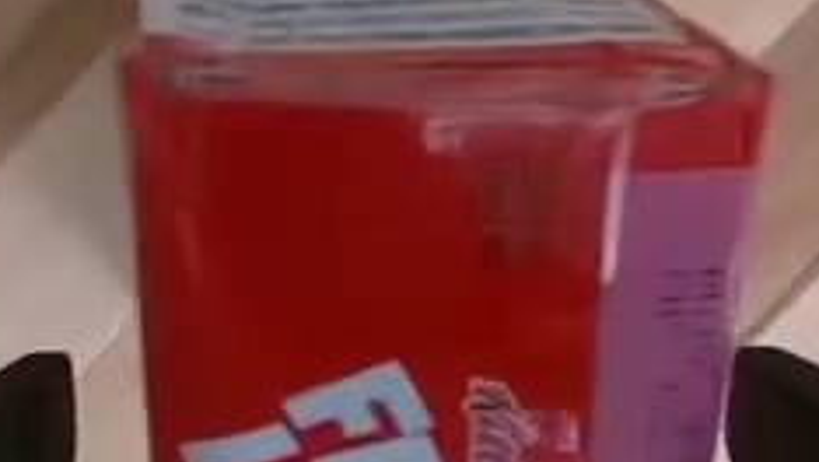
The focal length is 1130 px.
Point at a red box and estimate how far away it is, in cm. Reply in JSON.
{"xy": [446, 134], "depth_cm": 6.8}
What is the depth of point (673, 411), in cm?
7.7
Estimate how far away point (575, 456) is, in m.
0.075
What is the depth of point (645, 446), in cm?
7.7
